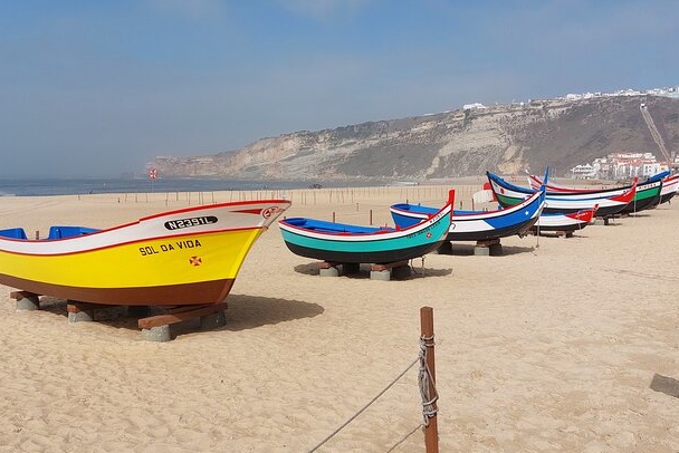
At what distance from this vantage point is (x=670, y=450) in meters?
5.08

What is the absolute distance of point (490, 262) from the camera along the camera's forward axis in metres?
15.6

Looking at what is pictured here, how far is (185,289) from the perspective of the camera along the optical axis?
27.6 ft

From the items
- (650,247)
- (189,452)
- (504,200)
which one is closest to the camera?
(189,452)

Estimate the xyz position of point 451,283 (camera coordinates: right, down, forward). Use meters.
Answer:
(2.46, 1.26, 12.70)

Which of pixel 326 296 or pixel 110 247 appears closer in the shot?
pixel 110 247

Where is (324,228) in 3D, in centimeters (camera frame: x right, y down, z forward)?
(-41, 5, 1560)

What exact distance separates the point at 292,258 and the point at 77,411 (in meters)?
11.0

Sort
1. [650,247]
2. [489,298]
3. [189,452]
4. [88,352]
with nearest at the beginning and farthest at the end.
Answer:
[189,452] < [88,352] < [489,298] < [650,247]

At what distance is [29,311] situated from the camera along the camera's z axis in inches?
402

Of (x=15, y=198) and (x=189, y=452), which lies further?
(x=15, y=198)

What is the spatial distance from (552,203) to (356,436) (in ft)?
77.4

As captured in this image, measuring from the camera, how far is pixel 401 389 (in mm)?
6497

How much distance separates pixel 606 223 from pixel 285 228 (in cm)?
1783

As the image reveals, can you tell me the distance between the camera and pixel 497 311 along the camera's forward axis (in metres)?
9.99

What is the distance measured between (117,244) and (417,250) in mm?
6913

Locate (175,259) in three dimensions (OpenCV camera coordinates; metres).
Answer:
(-2.34, 0.47, 8.21)

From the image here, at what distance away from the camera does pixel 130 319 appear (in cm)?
965

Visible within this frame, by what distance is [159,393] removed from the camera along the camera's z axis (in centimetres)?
639

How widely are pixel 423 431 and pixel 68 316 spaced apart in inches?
269

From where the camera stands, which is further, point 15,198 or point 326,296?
point 15,198

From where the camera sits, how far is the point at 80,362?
7.42 metres

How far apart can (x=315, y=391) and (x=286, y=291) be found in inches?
224
